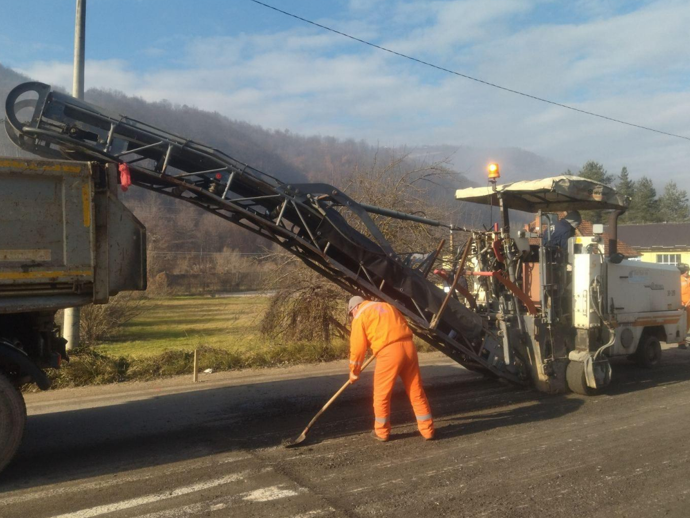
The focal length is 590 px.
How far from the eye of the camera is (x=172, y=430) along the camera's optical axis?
6.38m

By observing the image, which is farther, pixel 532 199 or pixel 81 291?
pixel 532 199

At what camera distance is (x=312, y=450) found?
5724 mm

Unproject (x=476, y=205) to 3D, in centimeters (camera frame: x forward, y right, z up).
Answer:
(1032, 227, 93)

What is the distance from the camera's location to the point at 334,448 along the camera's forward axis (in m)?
5.75

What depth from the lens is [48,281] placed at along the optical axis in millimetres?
4887

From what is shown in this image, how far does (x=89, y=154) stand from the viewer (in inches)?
223

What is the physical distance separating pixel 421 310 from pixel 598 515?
11.3ft

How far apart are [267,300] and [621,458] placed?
9.39m

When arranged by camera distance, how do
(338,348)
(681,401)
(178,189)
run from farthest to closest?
(338,348)
(681,401)
(178,189)

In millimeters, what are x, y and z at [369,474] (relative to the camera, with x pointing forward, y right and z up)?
(5075, 207, -1843)

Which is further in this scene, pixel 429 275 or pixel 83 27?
pixel 83 27

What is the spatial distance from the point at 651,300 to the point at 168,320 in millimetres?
17681

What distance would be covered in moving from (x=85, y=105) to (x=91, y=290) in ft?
6.29

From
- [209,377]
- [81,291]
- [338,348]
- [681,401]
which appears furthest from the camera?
[338,348]

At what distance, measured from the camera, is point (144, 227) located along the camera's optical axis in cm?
549

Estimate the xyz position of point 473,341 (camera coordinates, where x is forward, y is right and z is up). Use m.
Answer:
(8.00, 1.73, -1.11)

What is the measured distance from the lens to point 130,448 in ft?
18.9

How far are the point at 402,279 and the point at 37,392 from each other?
5431 millimetres

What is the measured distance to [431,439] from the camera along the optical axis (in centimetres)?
611

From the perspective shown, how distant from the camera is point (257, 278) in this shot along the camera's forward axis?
1485 centimetres

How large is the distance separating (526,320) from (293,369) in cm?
417

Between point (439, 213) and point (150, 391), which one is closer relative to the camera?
point (150, 391)
